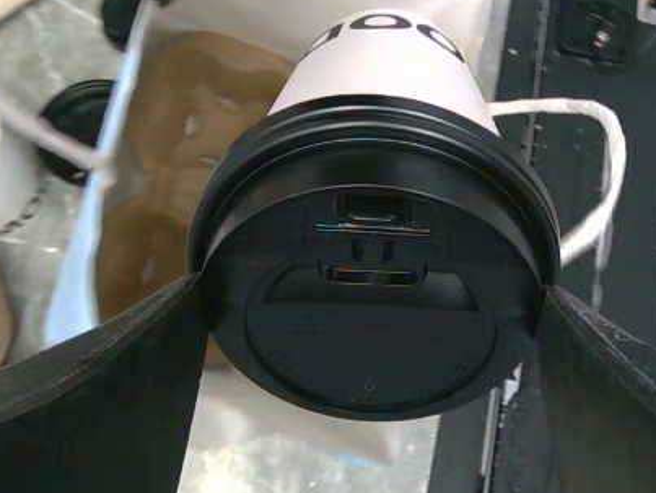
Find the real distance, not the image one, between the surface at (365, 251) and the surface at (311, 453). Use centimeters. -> 36.2 centimeters
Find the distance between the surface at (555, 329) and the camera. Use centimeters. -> 12.6 centimeters
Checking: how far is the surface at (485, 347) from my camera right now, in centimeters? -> 14.7 centimeters
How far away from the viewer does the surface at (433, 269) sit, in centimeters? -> 13.4 centimeters
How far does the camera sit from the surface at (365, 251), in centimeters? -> 13.2 centimeters
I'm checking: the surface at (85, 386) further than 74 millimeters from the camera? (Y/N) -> Y
